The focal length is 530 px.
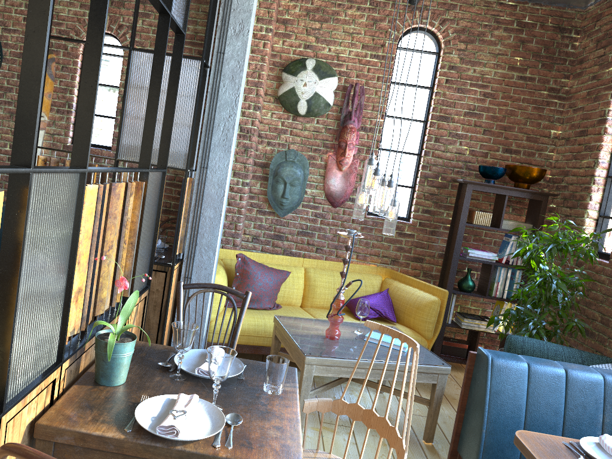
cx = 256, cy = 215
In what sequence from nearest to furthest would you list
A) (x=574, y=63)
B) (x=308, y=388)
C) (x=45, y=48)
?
(x=45, y=48), (x=308, y=388), (x=574, y=63)

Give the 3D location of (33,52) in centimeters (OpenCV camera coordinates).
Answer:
(-50, -37, 119)

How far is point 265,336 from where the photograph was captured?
3.92 m

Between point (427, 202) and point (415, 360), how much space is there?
3270mm

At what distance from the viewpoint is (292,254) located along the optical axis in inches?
196

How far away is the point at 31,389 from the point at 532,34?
4.94m

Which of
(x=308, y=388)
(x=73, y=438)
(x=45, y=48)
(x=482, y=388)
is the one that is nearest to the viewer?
(x=45, y=48)

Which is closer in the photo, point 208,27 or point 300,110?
point 208,27

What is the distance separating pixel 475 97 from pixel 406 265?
1640mm

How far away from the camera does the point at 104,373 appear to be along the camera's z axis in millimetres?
1721

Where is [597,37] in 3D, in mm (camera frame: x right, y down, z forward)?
(2825, -1480, 4365)

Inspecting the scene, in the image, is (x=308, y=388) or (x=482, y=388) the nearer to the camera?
(x=482, y=388)

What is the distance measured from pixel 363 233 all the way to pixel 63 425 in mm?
3807

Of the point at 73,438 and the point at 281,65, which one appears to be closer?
the point at 73,438

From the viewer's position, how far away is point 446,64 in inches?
187

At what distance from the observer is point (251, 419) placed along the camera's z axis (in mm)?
1658

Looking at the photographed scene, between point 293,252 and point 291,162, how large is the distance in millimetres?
845

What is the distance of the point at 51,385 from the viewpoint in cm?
158

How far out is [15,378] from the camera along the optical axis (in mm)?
1346

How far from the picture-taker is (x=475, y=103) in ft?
15.7

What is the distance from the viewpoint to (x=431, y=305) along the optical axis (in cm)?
423

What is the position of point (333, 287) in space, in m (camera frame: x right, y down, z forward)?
(0.68, 0.63, 4.61)

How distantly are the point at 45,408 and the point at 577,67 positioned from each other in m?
4.95
